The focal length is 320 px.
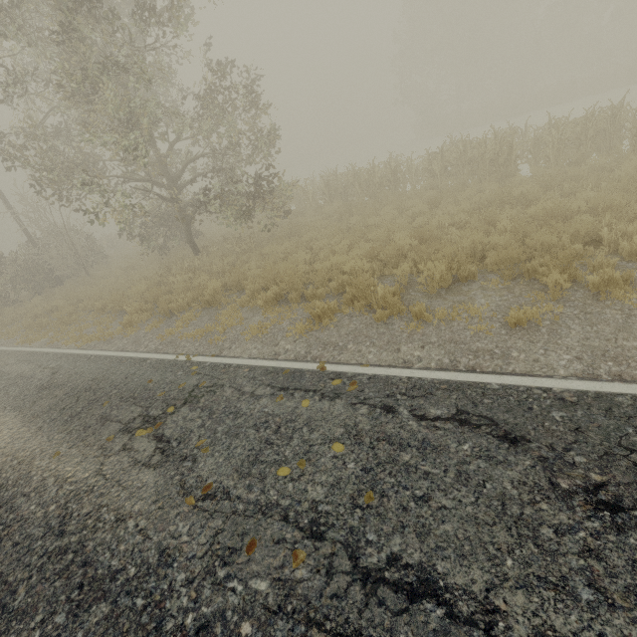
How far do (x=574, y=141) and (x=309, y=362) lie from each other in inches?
509

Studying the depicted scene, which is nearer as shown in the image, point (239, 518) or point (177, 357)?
point (239, 518)

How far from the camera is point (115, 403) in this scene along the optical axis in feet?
19.5

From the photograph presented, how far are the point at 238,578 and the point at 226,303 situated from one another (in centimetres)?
753

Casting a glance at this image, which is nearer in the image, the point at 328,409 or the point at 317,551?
the point at 317,551

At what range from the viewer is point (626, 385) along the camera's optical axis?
3.37 m

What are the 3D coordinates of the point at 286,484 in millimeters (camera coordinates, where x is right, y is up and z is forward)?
(-349, -1787, 3434)

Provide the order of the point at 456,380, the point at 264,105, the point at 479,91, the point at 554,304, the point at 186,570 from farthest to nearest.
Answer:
the point at 479,91
the point at 264,105
the point at 554,304
the point at 456,380
the point at 186,570

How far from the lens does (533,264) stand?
580cm

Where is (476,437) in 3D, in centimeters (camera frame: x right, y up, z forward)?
(163, -123, 330)

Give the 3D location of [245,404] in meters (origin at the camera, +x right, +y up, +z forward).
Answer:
(-1.11, -1.31, 4.84)

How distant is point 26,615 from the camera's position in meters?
3.03

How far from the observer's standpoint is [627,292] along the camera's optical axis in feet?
15.8

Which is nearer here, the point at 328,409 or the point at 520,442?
the point at 520,442

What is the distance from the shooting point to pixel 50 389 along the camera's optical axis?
734 cm

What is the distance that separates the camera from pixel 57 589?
3.15 metres

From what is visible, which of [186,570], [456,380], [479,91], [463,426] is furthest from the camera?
[479,91]

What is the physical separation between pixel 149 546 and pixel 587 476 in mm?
4165

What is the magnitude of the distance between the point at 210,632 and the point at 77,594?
1581 millimetres

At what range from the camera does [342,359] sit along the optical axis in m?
5.37

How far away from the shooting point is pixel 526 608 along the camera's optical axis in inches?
83.0

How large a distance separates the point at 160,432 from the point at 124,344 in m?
5.21
